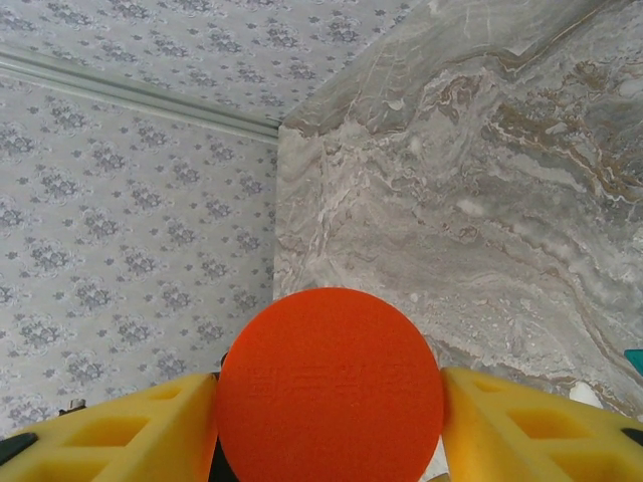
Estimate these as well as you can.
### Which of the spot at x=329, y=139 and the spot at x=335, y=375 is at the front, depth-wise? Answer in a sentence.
The spot at x=335, y=375 is closer to the camera.

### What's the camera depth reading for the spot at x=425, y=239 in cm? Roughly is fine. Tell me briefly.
Approximately 42 centimeters.

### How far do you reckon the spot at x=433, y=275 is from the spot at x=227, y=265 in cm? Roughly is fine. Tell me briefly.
46 centimeters

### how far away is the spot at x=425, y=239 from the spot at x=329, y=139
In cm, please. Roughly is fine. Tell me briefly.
About 27 centimeters, straight-line.

